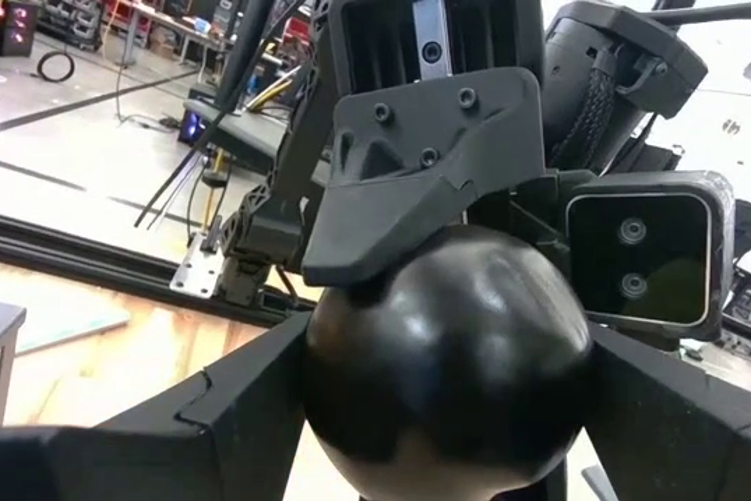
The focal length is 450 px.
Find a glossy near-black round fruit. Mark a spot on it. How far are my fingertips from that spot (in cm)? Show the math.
Where the fingertips would meet: at (440, 334), depth ~ 11.0 cm
Glossy near-black round fruit: at (448, 344), depth ~ 7.4 cm
Forward = object depth - fingertip depth = 7.4 - 11.0 = -3.6 cm
Right of the fingertips ~ -0.2 cm
Down from the fingertips ~ -0.5 cm
Total distance = sqrt(forward**2 + right**2 + down**2) = sqrt((-3.6)**2 + (-0.2)**2 + (-0.5)**2) = 3.6 cm
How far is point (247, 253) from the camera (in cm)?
56.2
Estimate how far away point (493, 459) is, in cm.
7.3
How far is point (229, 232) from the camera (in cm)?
55.4
